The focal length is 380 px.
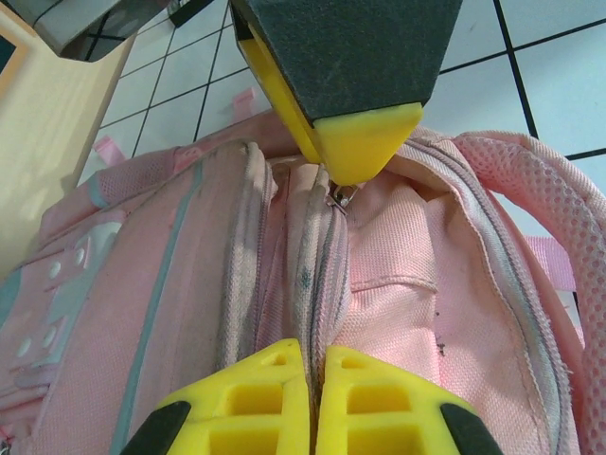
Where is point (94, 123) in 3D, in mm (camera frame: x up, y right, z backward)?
(159, -311, -558)

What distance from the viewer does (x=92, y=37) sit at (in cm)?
13.2

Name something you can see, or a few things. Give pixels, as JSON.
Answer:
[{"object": "mesh-padded strap", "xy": [530, 190]}]

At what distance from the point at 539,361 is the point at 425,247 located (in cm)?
4.2

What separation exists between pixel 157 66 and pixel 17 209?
26.2 centimetres

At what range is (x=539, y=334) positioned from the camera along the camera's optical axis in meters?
0.099

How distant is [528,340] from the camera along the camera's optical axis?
9.9 cm

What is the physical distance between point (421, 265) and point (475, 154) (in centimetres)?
5.0

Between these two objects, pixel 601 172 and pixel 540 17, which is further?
pixel 540 17

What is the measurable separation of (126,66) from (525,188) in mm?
625

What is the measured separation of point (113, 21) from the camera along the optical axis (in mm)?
132

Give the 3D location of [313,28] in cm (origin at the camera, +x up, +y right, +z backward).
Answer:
(3.4, 0.2, -6.3)

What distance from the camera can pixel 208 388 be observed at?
0.070m

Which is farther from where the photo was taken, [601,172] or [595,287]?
[601,172]

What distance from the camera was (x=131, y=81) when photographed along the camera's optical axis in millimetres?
551

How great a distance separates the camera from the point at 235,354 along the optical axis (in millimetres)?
105

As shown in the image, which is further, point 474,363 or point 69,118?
point 69,118

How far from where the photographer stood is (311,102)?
0.242 ft
